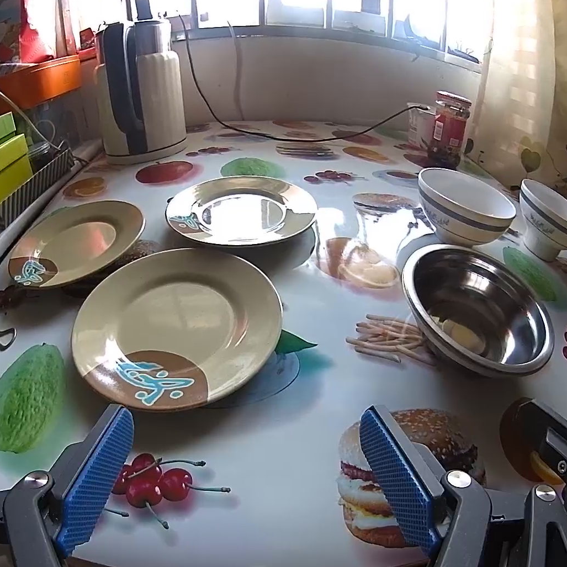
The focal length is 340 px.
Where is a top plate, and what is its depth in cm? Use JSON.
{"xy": [232, 209], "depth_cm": 33.9}
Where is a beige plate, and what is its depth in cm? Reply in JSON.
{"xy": [176, 329], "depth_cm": 23.3}
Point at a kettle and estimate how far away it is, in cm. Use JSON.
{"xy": [139, 74], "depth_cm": 38.1}
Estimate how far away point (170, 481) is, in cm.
16.2
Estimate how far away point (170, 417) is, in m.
0.190
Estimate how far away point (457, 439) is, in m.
0.167
